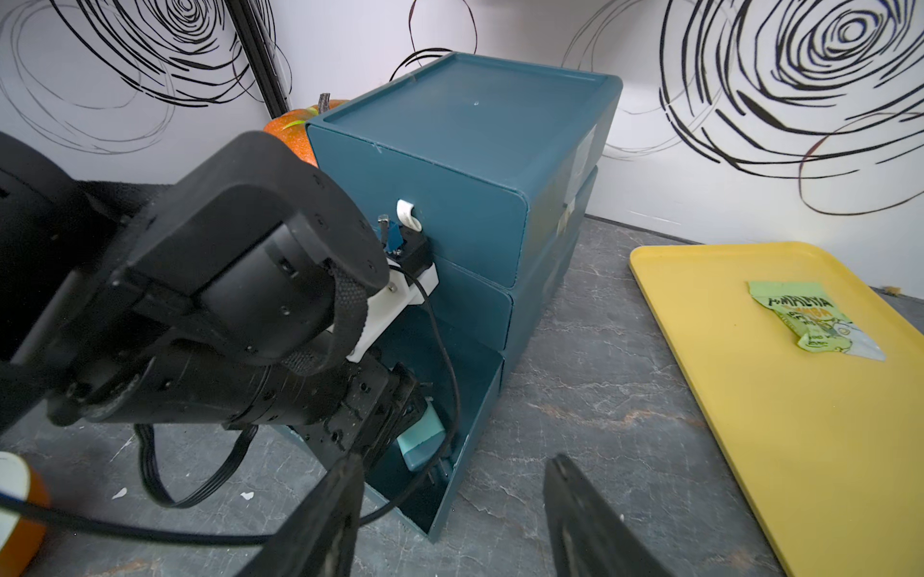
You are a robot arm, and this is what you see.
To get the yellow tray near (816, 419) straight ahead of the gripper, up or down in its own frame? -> You'd move down.
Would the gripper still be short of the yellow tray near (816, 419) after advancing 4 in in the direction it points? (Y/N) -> Y
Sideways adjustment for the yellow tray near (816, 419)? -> Approximately 34.8 cm right.
